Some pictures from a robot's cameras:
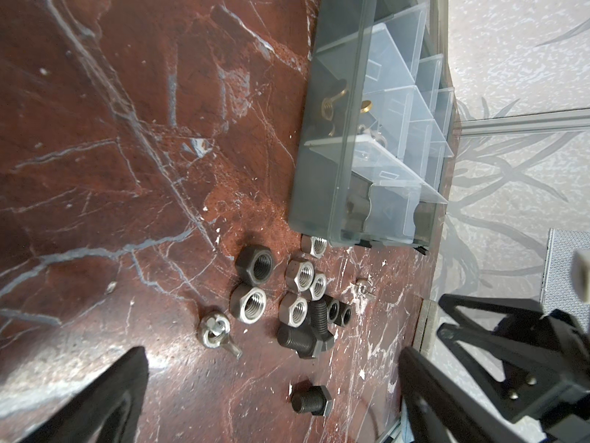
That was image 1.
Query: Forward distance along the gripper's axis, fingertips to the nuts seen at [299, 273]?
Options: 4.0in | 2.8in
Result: 4.0in
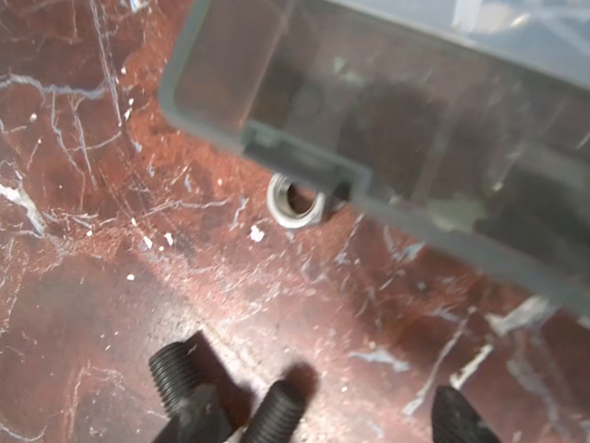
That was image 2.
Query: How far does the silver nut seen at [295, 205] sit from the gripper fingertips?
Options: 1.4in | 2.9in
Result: 2.9in
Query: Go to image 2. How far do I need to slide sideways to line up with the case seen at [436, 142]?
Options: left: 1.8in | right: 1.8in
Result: right: 1.8in
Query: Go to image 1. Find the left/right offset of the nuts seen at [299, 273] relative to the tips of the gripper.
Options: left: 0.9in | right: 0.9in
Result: right: 0.9in
